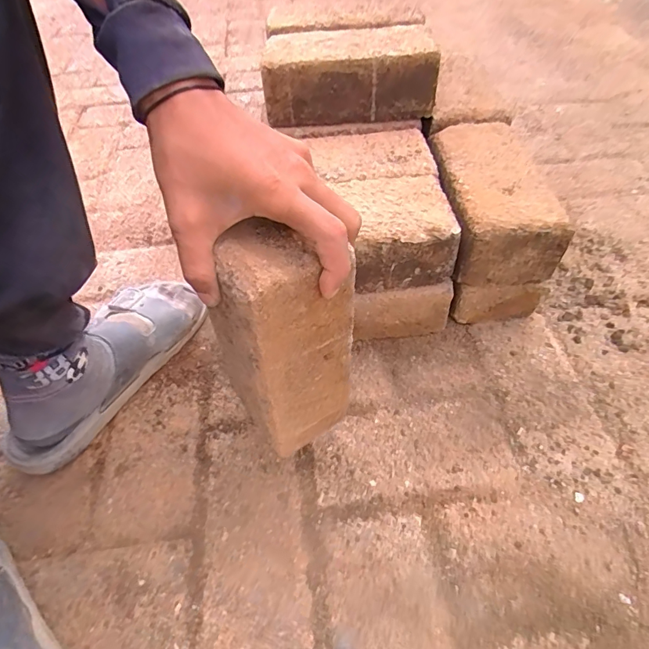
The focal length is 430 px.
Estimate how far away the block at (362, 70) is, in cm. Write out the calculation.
Opposite edges: (261, 81), (439, 69)
True span ≈ 22.4 cm
Span in pixels = √((439 - 261)² + (81 - 69)²) = 178 px
Depth = focal length × true span / span in pixels = 430 × 22.4 / 178 = 54.1 cm
